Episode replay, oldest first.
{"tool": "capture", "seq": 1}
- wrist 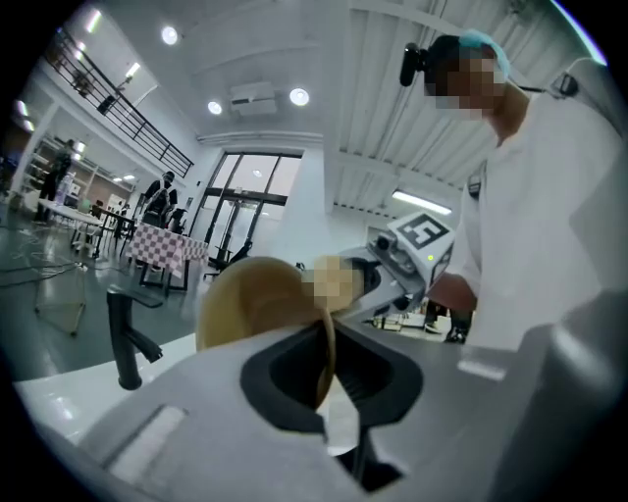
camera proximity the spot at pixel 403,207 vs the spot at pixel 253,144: The spot at pixel 403,207
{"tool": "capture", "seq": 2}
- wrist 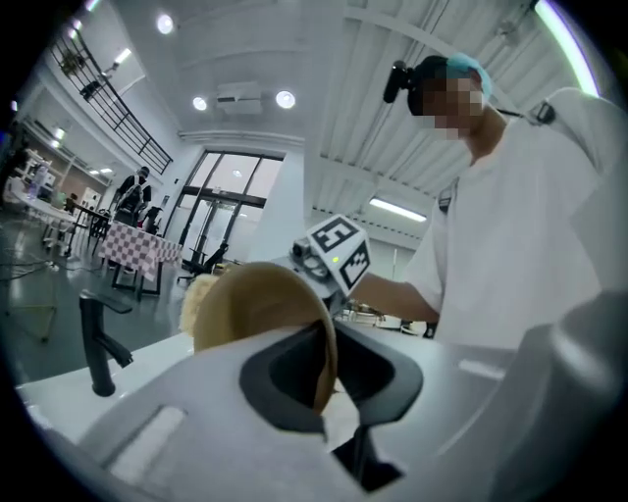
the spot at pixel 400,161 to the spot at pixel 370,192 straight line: 3.2 feet
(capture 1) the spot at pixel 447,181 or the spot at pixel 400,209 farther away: The spot at pixel 400,209
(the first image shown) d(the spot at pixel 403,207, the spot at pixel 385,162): 5.2 feet
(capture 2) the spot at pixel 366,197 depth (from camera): 10.0 feet
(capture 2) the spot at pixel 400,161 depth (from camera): 6.1 feet
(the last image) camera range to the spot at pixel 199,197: 13.5 feet
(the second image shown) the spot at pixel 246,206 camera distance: 14.0 feet
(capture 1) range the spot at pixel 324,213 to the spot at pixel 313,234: 2.3 feet
